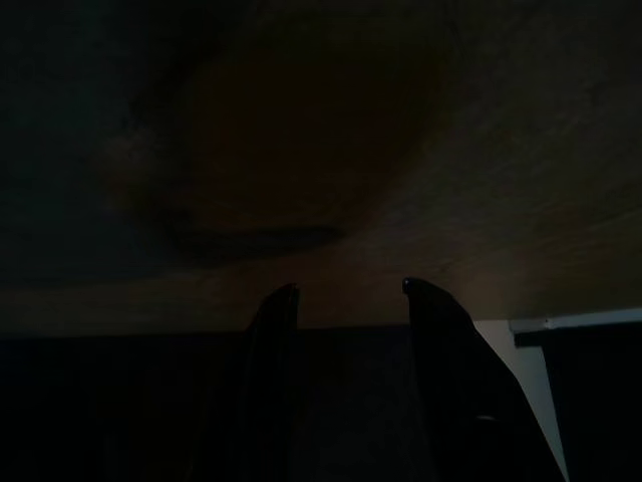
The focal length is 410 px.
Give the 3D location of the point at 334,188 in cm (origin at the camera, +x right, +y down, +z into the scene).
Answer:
(0.3, -1.0, 8.9)

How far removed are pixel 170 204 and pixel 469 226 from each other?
0.278 feet

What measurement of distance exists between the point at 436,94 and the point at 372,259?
0.321 feet

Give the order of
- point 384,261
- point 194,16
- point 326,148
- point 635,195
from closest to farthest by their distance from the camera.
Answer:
1. point 194,16
2. point 326,148
3. point 635,195
4. point 384,261

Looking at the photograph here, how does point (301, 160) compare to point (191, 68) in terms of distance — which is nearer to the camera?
point (191, 68)

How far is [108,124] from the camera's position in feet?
0.206

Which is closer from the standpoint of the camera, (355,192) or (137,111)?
(137,111)

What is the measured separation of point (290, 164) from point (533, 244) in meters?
0.114

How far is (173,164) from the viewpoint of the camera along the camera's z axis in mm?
74

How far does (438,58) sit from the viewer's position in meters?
0.055

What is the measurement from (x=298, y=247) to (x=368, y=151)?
0.059 meters

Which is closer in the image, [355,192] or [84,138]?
[84,138]

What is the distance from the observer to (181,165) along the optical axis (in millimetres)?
75

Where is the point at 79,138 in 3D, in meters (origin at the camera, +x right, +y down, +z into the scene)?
(-0.039, -0.016, 0.065)

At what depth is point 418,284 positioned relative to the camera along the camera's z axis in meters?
0.104

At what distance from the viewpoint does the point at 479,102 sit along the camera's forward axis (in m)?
0.064

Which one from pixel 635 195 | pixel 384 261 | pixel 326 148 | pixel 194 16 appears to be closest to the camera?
pixel 194 16

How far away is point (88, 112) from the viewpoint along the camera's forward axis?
0.060 meters

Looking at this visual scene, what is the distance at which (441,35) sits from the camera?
51 millimetres

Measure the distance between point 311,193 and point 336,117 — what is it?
2.7 cm

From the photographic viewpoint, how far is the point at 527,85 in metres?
0.061

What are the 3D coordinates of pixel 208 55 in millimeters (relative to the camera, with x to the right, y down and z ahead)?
(-15, -23, 52)

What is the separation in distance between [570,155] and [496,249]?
0.075 m
